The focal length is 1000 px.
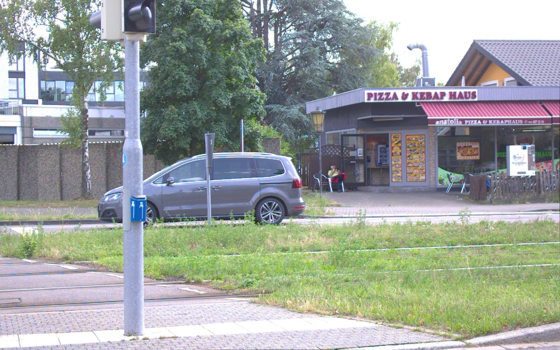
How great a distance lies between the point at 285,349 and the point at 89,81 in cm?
2929

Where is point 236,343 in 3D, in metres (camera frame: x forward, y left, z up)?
(7.76, 0.32, -1.32)

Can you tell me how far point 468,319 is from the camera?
844 cm

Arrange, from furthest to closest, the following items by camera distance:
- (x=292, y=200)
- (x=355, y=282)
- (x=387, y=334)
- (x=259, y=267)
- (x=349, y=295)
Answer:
(x=292, y=200)
(x=259, y=267)
(x=355, y=282)
(x=349, y=295)
(x=387, y=334)

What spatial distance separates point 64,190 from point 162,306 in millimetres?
31528

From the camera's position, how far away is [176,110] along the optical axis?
107 feet

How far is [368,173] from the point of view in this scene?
4025cm

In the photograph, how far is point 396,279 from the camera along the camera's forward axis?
1166 cm

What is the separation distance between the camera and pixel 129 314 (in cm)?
961

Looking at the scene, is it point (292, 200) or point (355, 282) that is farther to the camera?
point (292, 200)

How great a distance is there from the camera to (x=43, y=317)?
9.32 meters

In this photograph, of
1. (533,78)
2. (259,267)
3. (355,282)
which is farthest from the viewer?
(533,78)

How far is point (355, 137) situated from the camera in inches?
1803

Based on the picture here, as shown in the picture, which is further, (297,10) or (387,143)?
(297,10)

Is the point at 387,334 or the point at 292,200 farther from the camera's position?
the point at 292,200

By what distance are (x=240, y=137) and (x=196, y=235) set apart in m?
17.5

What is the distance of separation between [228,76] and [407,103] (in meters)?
8.51

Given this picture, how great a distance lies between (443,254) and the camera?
1438cm

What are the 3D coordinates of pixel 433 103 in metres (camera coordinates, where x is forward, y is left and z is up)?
(37.04, -5.75, 2.49)

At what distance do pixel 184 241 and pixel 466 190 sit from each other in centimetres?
2349

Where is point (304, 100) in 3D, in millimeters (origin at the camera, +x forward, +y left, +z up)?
(62671, -1619, 4407)

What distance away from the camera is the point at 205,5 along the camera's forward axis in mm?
33666

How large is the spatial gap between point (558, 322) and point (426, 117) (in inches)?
1220
